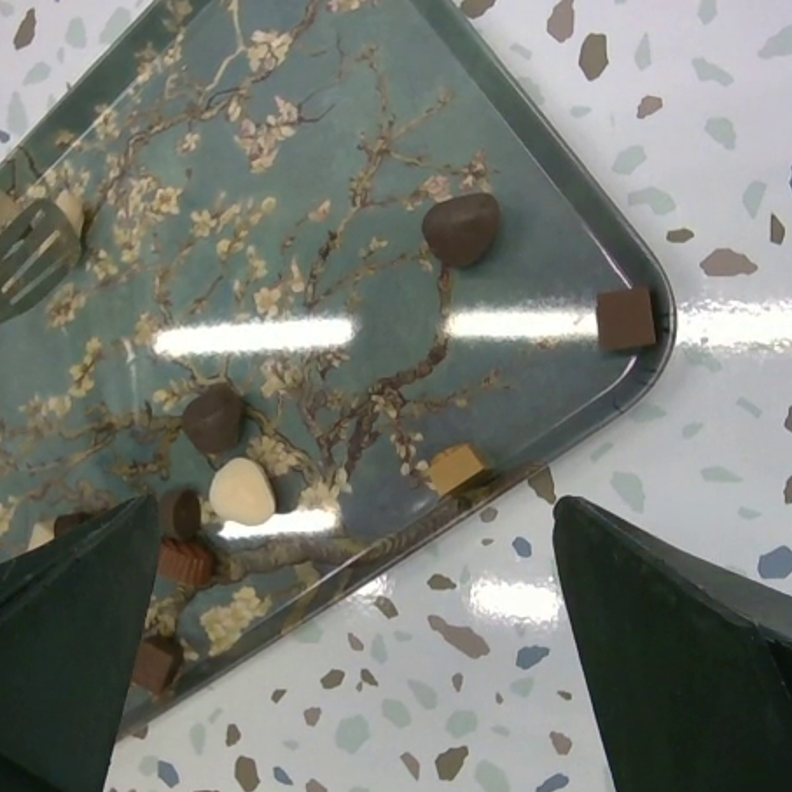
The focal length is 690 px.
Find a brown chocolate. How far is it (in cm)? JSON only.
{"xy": [458, 226], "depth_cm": 28.9}
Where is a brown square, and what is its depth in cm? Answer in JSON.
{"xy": [625, 319], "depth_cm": 27.5}
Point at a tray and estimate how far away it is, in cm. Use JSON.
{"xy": [261, 152], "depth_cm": 34.7}
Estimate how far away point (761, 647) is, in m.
0.07
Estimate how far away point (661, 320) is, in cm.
27.5
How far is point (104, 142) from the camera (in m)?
0.38
